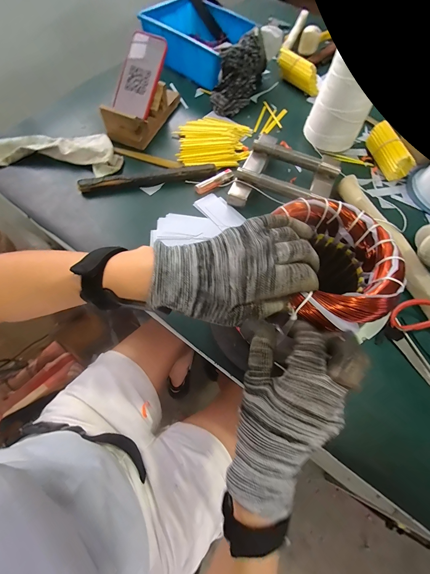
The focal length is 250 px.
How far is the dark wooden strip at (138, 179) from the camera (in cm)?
48.6
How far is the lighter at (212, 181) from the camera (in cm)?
50.3
